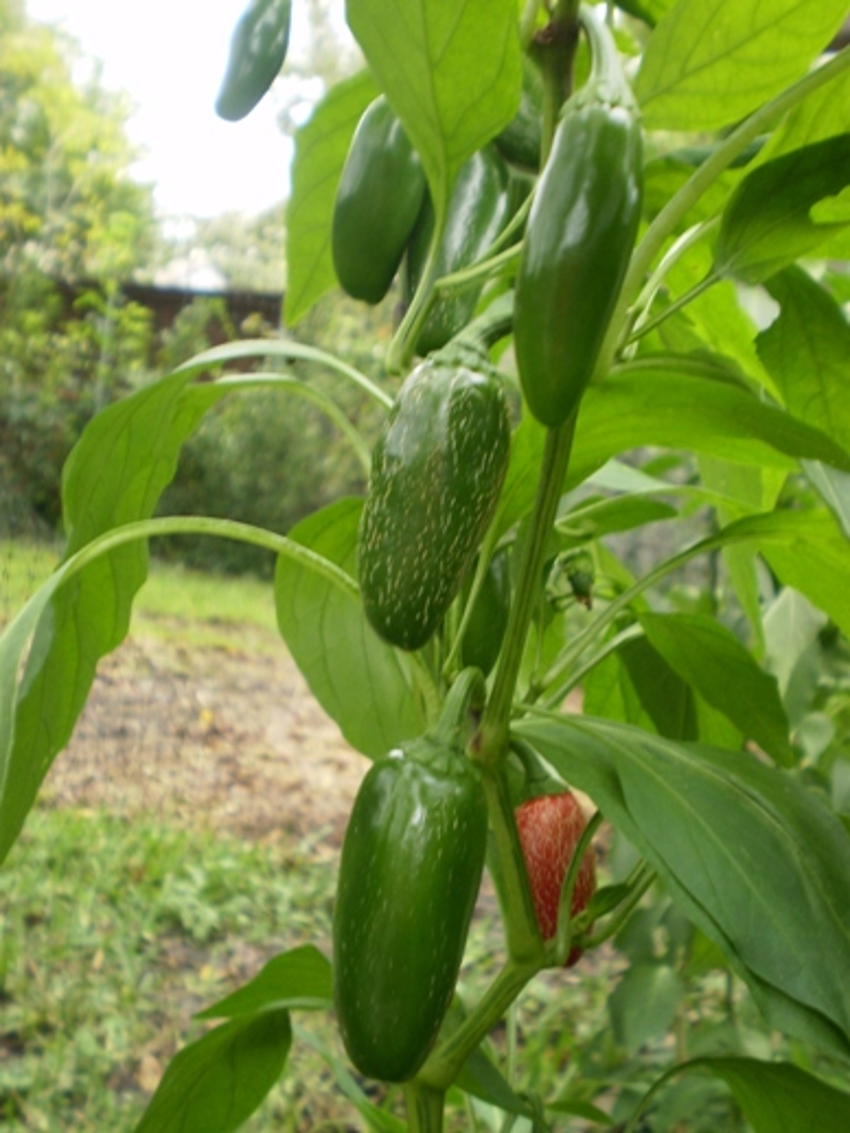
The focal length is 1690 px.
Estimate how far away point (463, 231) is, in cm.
40.6
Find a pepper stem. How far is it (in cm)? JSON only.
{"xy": [461, 711], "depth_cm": 36.9}
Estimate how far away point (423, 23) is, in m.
0.353
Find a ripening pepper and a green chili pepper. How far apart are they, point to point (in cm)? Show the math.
Ripening pepper: at (404, 903), depth ≈ 34.4 cm
Green chili pepper: at (577, 237), depth ≈ 30.0 cm
Offset across the image ≈ 13.1 cm
Depth offset = 34.4 - 30.0 = 4.4 cm
Total distance = sqrt(offset across the image^2 + depth offset^2) = sqrt(13.1^2 + 4.4^2) = 13.8 cm
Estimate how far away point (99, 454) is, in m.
0.443
